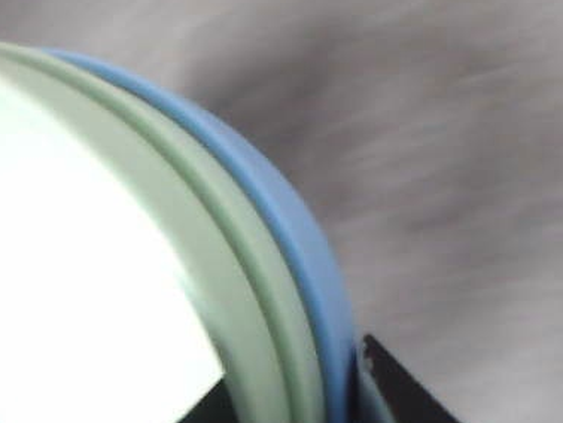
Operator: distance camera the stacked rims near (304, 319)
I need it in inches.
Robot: around 4.2 inches
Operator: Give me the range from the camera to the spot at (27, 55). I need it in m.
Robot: around 0.109 meters
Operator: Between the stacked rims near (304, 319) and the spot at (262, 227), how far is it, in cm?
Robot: around 1.6 centimeters
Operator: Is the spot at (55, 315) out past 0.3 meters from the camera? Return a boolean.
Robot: false
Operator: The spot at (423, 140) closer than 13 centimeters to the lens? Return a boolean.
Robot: false
